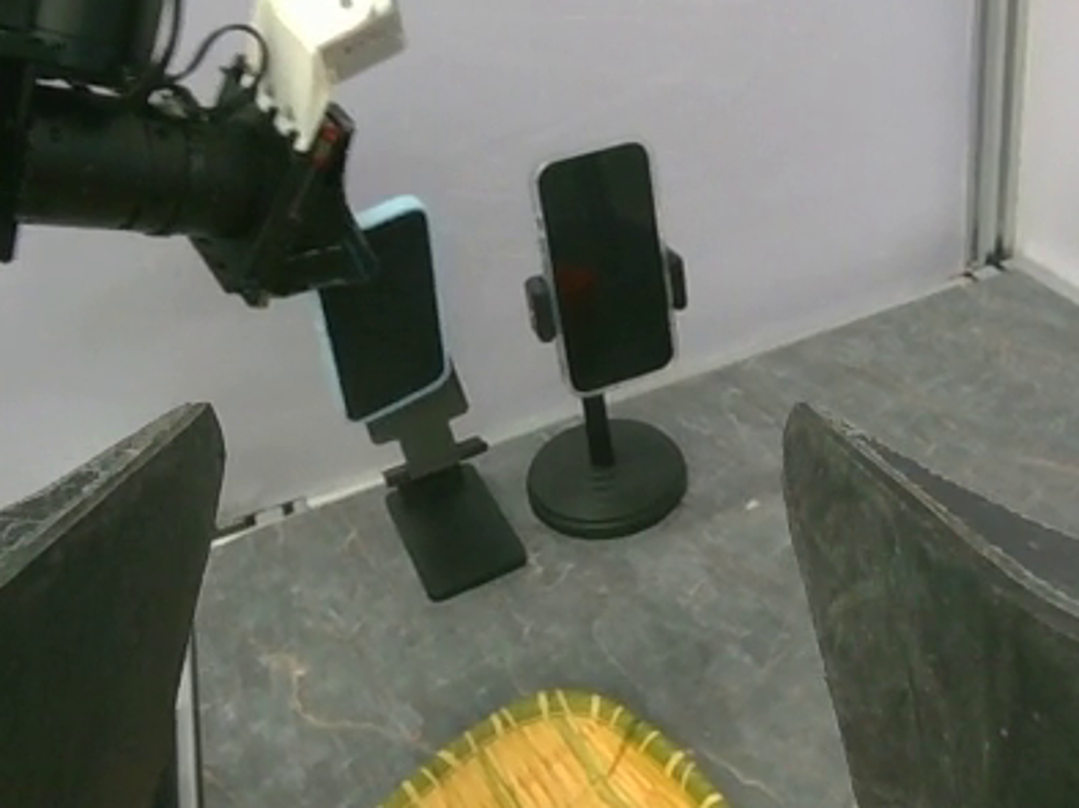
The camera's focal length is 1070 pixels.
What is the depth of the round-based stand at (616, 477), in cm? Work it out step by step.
Real size: about 10.7 cm
Opposite edges: (531, 491), (685, 467)
Apparent size = sqrt((685 - 531)^2 + (491 - 467)^2) = 156 px
Distance from the camera = focal length * real size / apparent size = 1070 * 10.7 / 156 = 73.4 cm
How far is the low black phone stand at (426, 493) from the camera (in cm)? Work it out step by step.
Real size: about 6.6 cm
Opposite edges: (391, 509), (477, 473)
Apparent size = sqrt((477 - 391)^2 + (509 - 473)^2) = 93 px
Distance from the camera = focal length * real size / apparent size = 1070 * 6.6 / 93 = 75.9 cm
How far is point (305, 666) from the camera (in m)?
0.663
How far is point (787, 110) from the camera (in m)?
0.857
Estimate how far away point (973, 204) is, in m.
0.943
